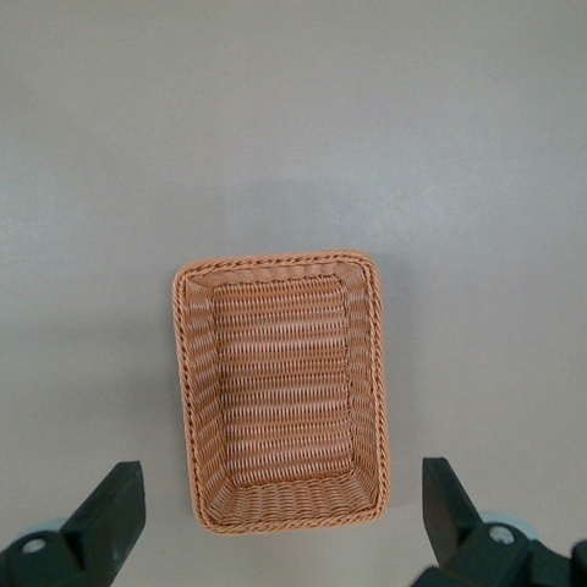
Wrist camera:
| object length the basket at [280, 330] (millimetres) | 338 |
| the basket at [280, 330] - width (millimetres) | 241 |
